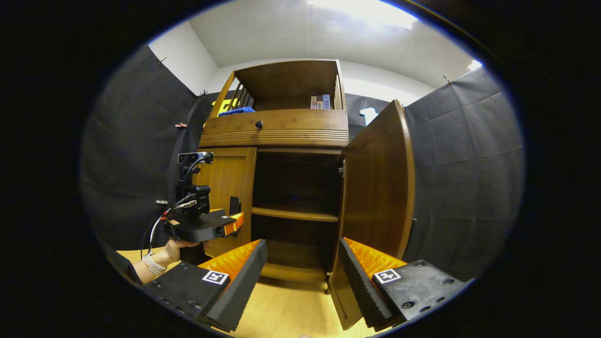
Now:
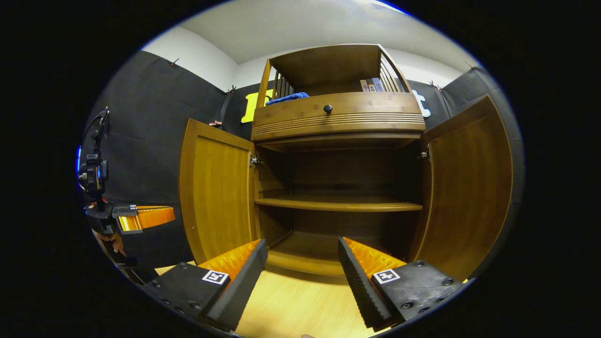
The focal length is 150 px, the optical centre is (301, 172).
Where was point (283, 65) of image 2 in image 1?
[246, 77]
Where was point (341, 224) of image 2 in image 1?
[278, 231]
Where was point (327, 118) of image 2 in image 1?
[258, 132]
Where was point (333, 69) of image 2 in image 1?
[291, 85]
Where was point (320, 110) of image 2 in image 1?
[253, 125]
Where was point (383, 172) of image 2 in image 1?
[320, 184]
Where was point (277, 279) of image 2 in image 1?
hidden
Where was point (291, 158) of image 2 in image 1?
hidden
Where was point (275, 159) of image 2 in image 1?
hidden
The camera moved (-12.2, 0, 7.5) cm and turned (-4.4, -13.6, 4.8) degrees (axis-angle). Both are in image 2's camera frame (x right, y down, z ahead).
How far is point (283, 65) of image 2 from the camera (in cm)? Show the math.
Same point in image 1: (246, 77)
Lens distortion: too large to triangulate
Depth ≈ 66.0 cm
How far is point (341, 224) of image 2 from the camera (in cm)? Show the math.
Same point in image 1: (278, 231)
Lens distortion: too large to triangulate
Depth ≈ 74.5 cm
